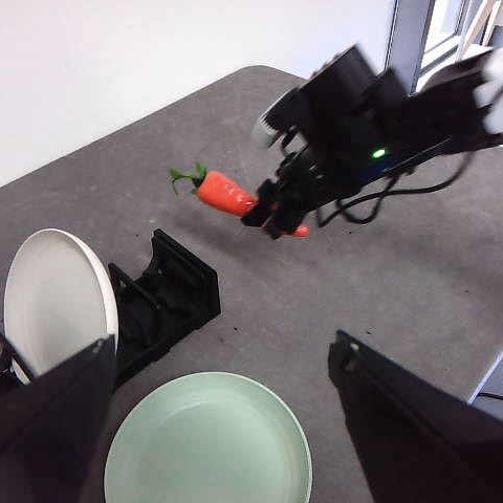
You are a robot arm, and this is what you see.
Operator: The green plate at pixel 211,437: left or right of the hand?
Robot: left
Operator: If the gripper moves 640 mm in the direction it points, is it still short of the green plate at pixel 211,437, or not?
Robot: No.
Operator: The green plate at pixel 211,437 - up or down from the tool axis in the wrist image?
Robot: down
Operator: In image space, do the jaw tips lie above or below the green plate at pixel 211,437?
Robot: Above.
